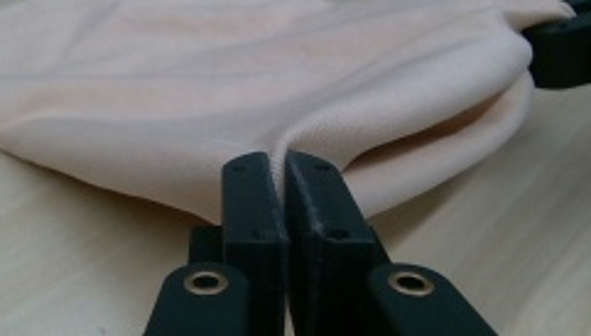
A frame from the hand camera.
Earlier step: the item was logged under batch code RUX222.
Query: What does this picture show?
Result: A black gripper is pinching the edge of a pale peach-pink cloth lying on a light surface, with another dark object at the right edge.
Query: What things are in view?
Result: Gripper jaws, cloth, tabletop, dark object at right
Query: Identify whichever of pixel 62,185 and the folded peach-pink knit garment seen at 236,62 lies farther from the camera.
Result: folded peach-pink knit garment seen at 236,62
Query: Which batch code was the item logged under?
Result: The item was logged under batch code RUX222.
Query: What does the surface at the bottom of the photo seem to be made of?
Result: Light wood or wood-look material
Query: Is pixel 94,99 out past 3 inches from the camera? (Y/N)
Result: Y
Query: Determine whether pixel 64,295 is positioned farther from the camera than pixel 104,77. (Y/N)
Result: N
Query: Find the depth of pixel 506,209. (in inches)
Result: 8.2
